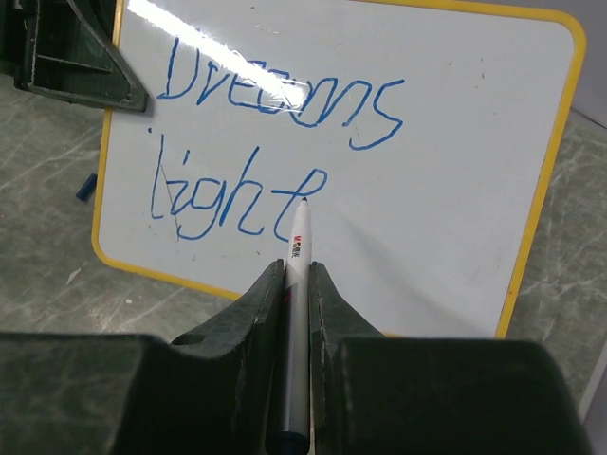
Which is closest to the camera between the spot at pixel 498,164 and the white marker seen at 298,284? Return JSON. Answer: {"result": "white marker seen at 298,284"}
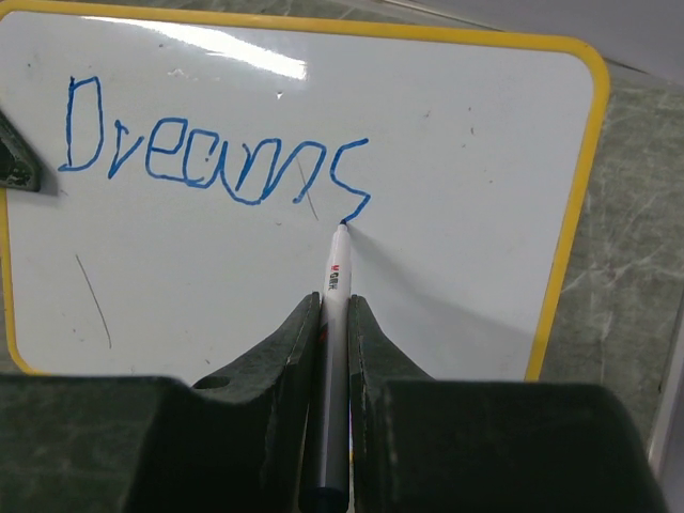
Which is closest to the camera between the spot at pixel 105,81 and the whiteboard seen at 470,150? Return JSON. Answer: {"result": "whiteboard seen at 470,150"}
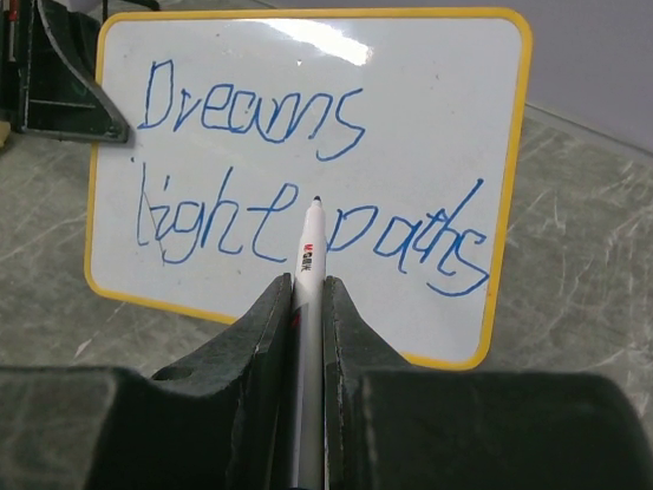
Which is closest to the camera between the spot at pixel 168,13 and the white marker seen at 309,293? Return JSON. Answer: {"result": "white marker seen at 309,293"}
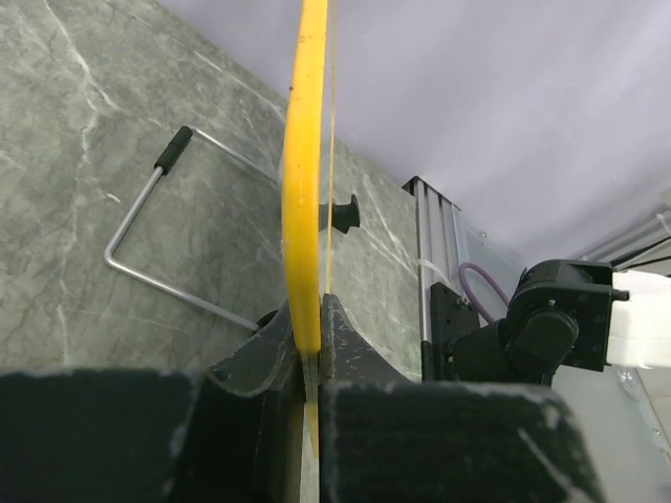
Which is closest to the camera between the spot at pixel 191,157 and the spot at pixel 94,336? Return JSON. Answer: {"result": "spot at pixel 94,336"}
